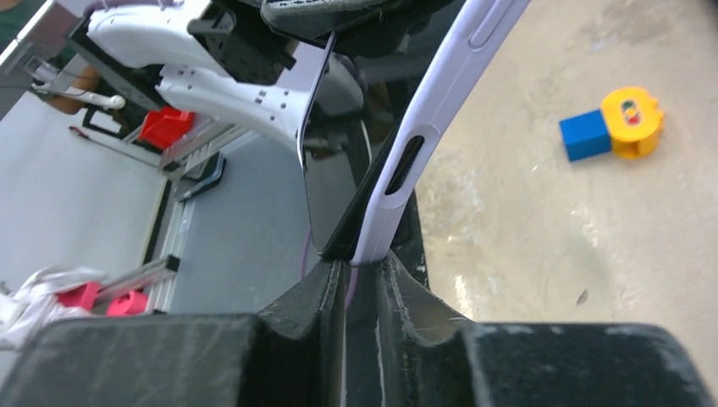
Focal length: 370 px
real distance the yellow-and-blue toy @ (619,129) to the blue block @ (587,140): 2.7 cm
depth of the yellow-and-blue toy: 33.5 cm
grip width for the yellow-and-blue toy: 5.7 cm
